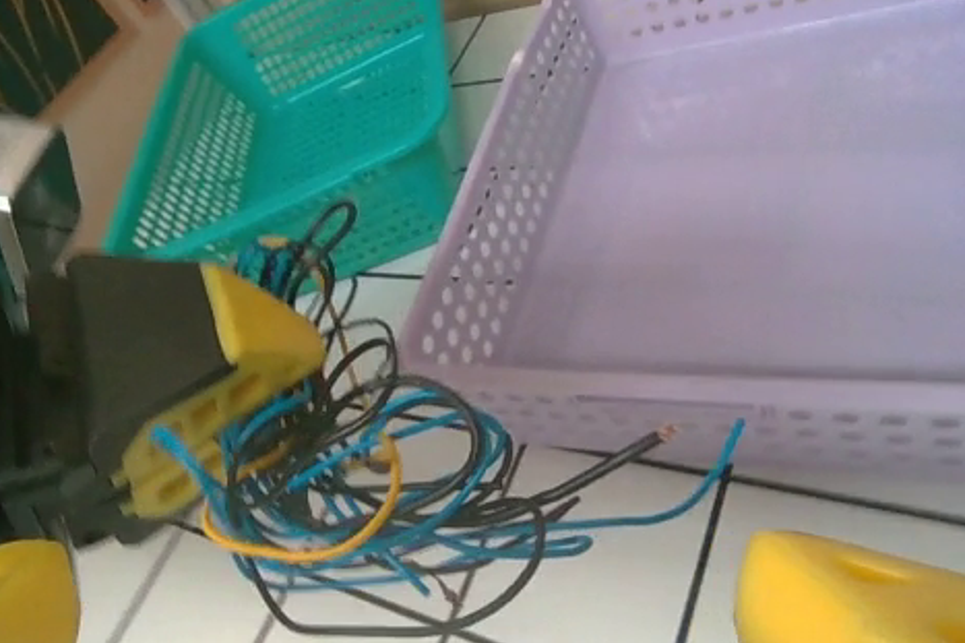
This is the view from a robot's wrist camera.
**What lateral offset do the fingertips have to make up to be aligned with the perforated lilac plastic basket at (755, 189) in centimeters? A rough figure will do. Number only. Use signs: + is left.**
-20

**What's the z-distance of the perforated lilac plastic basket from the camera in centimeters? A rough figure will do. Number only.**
45

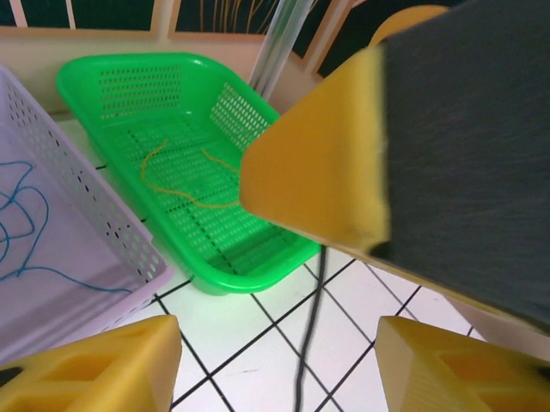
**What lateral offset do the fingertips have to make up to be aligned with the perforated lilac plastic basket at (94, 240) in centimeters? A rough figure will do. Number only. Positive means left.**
+21

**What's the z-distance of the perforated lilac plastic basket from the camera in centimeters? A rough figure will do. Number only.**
38

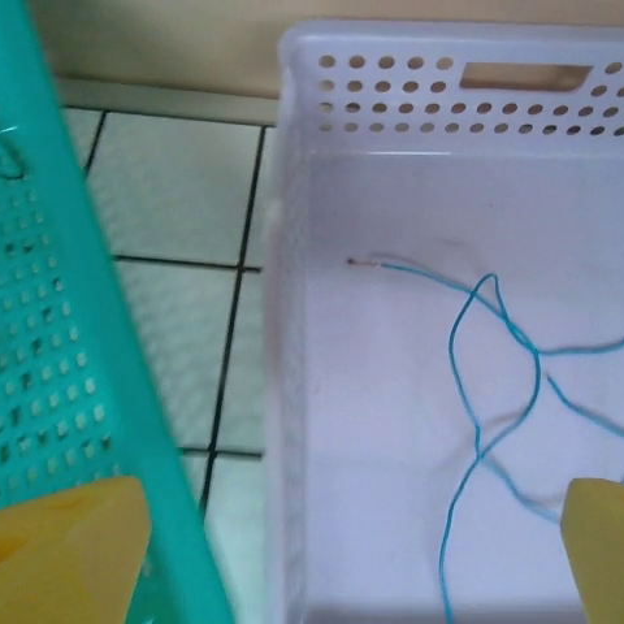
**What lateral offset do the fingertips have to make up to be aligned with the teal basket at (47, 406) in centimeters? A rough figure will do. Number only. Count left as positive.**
+15

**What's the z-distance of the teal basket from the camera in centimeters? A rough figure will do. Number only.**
25

